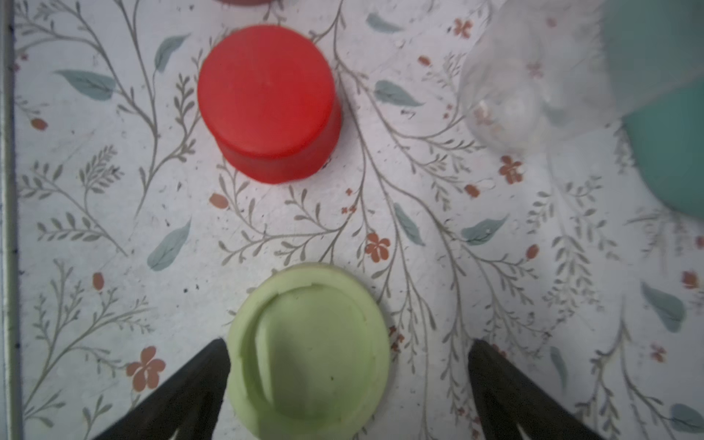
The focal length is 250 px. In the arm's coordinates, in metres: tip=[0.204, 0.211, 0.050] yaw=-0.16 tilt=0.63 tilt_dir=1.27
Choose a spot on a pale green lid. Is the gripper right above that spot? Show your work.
Pale green lid: at (311, 349)
Where the gripper would land: (343, 328)
Gap right in the picture ≈ -0.017 m
Gap up in the picture ≈ -0.010 m
Picture right, in the arm's axes = (cos(yaw), sin(yaw)) = (cos(-0.16), sin(-0.16)) = (0.987, -0.159)
Picture up, in the arm's axes = (-sin(yaw), cos(yaw)) = (0.159, 0.987)
Move = gap right × picture right + gap up × picture up = -0.017 × (0.987, -0.159) + (-0.010) × (0.159, 0.987) = (-0.018, -0.007) m
Target = tip + move = (0.204, 0.211) + (-0.018, -0.007) = (0.186, 0.204) m
Length of the move = √((-0.018)² + (-0.007)²) = 0.019 m
Lined up (within 0.02 m)? 0.019 < 0.02, so yes
